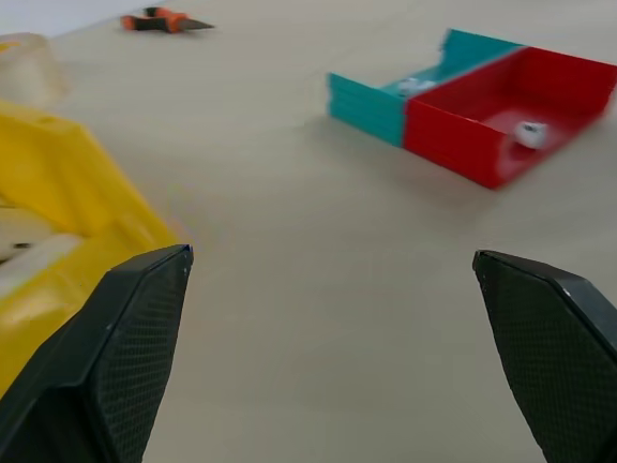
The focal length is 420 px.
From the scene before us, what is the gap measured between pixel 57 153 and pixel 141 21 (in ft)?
1.715

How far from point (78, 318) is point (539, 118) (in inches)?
14.80

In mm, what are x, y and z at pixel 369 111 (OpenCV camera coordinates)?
(48, -96, 340)

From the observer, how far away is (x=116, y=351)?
0.203 feet

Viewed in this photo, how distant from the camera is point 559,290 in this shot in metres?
0.072

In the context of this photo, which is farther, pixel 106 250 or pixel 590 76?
pixel 590 76

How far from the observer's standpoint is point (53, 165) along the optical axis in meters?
0.224

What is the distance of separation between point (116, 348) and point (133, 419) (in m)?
0.014

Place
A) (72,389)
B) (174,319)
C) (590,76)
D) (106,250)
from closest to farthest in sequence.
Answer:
(72,389) < (174,319) < (106,250) < (590,76)

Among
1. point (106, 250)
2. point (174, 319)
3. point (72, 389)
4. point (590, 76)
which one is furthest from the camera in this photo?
point (590, 76)

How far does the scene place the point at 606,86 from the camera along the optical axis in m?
0.322

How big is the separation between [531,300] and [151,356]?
0.231 feet

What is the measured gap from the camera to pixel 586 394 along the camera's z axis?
0.064 m

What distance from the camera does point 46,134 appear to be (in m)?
0.212

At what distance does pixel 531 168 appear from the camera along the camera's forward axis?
0.303m

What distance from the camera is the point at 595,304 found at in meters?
0.068

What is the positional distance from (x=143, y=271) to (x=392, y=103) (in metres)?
0.278

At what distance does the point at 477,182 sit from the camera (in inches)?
11.47

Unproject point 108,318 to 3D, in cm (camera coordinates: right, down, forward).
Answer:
(-3.1, 1.3, 6.4)

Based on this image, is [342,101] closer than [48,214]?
No

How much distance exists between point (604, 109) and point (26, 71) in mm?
539

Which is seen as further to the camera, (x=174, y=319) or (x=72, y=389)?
(x=174, y=319)

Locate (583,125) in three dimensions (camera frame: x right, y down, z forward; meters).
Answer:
(0.218, -0.084, 0.334)
